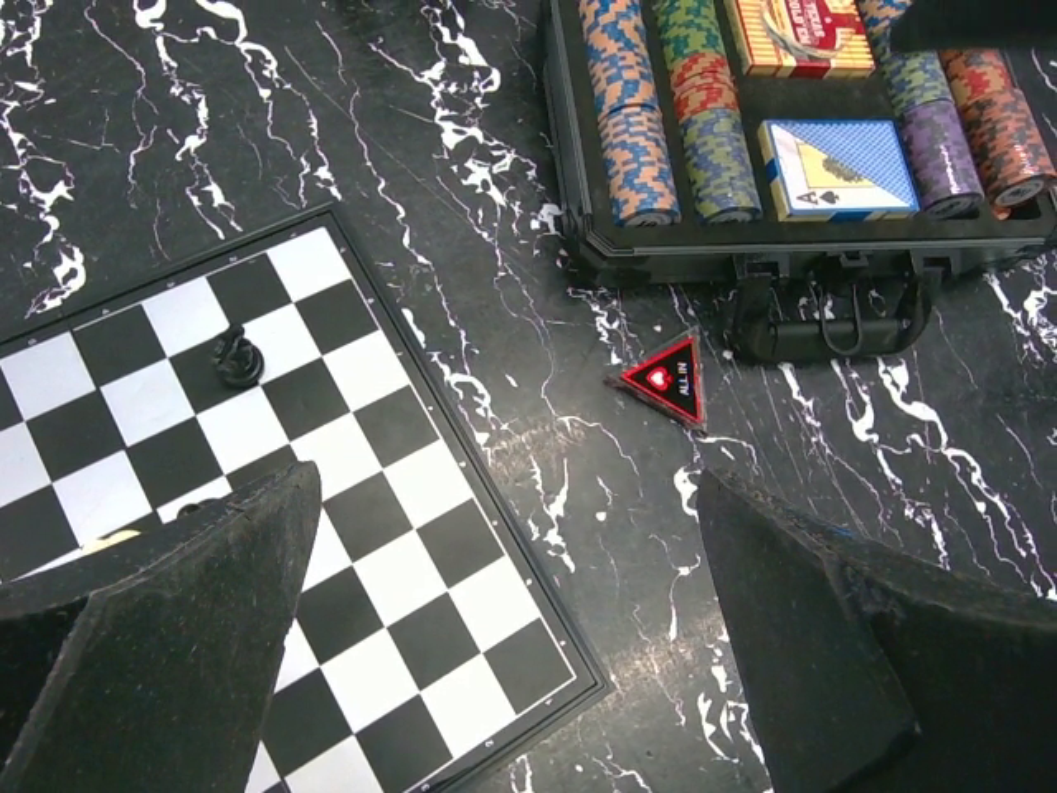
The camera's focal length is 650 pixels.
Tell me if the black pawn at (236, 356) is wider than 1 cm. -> yep
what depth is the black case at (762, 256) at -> 38.1 cm
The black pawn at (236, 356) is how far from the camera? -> 32.6 cm
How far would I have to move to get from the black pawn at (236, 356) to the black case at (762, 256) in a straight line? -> 29.8 cm
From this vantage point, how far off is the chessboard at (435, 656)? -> 32.2 cm
